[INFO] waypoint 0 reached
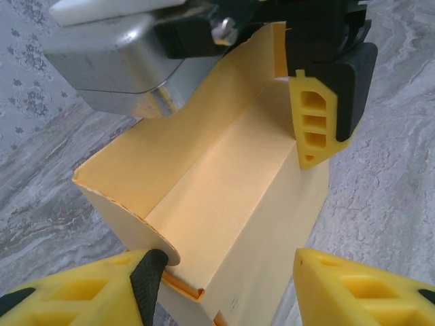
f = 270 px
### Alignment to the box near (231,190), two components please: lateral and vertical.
0.3cm right, then 1.1cm up

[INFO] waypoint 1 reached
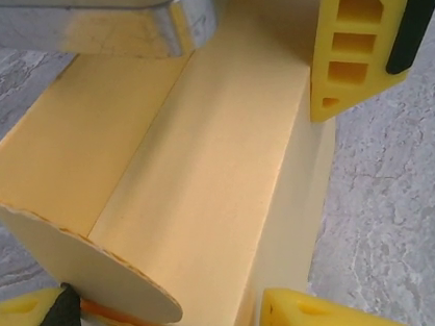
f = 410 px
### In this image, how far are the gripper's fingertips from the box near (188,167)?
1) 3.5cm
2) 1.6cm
1

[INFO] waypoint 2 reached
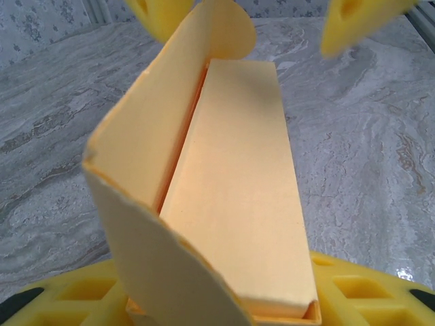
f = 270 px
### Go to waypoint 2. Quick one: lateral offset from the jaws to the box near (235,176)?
0.3cm right

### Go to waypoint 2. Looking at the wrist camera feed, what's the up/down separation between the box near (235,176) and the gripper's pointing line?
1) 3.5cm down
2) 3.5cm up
2

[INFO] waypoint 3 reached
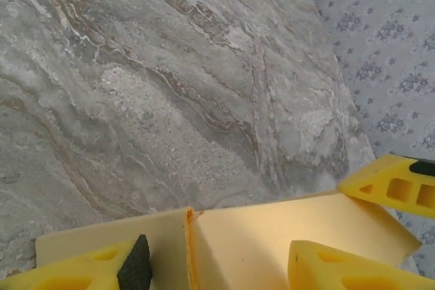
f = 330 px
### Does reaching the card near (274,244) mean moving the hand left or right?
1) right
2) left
1

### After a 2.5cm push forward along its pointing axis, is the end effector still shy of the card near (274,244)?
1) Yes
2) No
2

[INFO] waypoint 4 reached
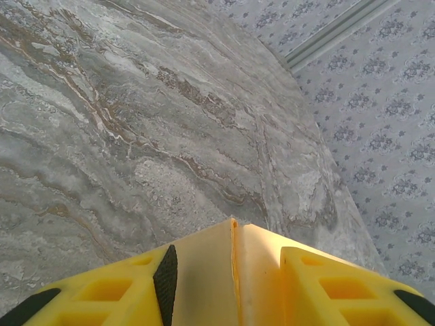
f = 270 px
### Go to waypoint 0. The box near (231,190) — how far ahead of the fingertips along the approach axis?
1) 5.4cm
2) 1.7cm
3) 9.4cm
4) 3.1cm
4

